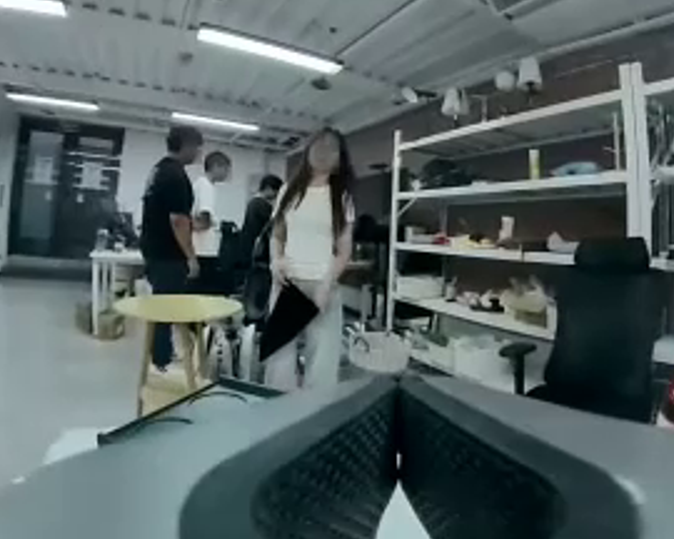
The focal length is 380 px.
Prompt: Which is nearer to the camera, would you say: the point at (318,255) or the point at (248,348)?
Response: The point at (318,255).

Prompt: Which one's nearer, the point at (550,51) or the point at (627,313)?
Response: The point at (627,313).

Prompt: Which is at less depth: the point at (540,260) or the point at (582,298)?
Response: The point at (582,298).

